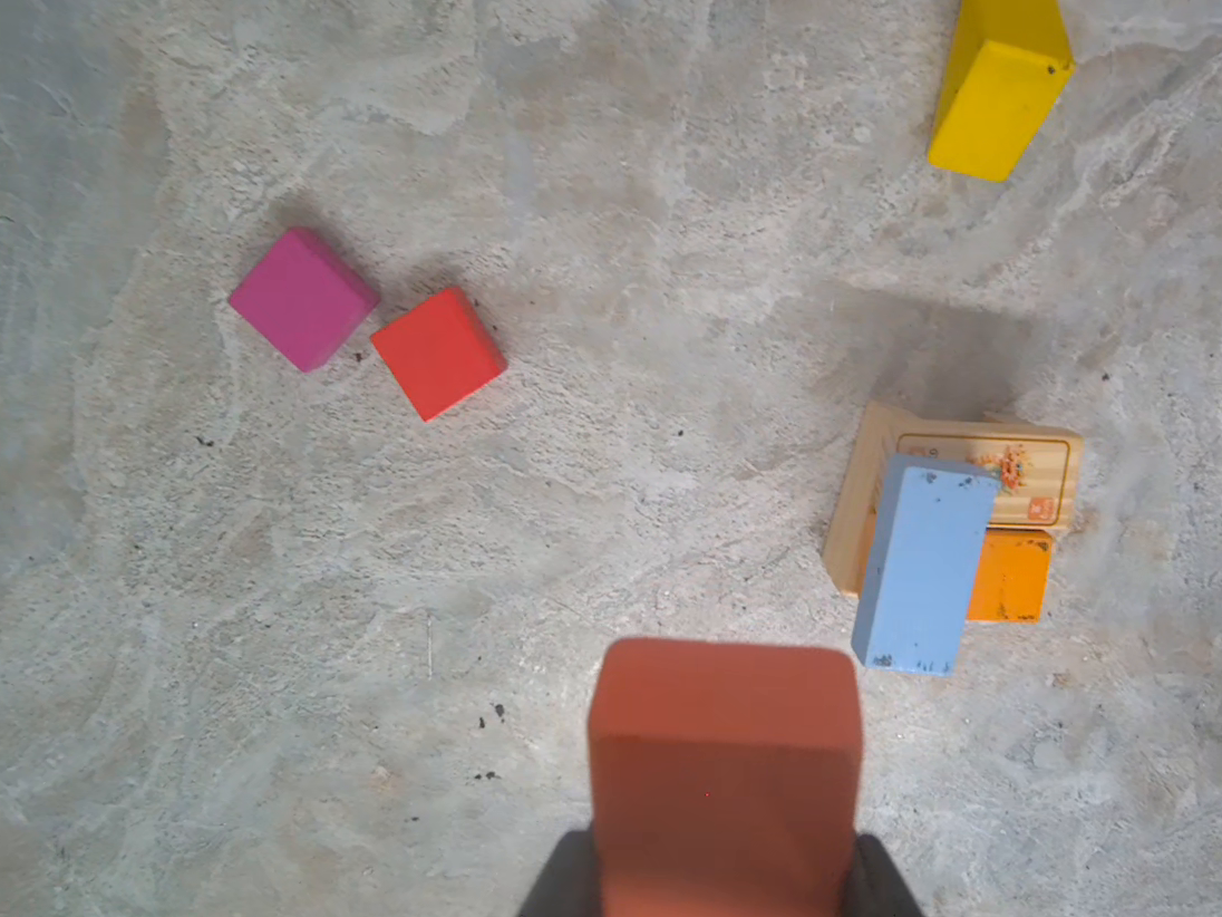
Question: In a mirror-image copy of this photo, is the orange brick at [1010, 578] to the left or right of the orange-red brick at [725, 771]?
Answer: Left

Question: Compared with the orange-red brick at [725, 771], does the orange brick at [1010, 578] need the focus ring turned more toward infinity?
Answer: Yes

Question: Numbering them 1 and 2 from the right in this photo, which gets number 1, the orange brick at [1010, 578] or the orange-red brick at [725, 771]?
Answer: The orange brick

